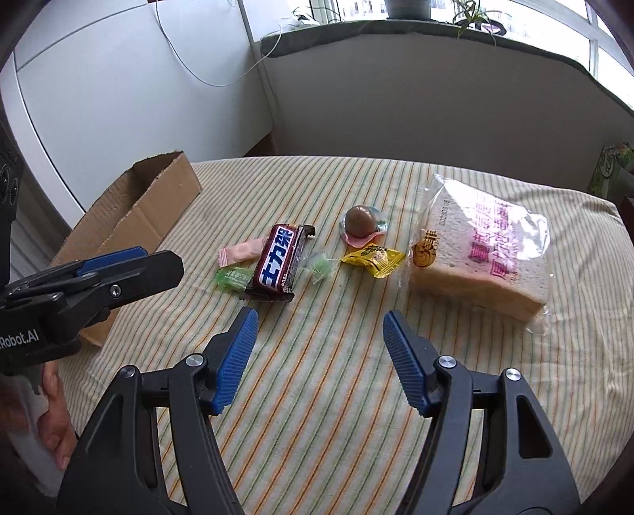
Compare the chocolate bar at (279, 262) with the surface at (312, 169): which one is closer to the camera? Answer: the chocolate bar at (279, 262)
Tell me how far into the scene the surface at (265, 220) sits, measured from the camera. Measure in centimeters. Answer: 23cm
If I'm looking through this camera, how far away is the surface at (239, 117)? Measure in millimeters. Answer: 584mm
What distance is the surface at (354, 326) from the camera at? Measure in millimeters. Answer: 152mm
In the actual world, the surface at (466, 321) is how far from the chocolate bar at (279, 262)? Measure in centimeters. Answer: 14cm
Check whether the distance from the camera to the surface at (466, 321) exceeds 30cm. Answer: no
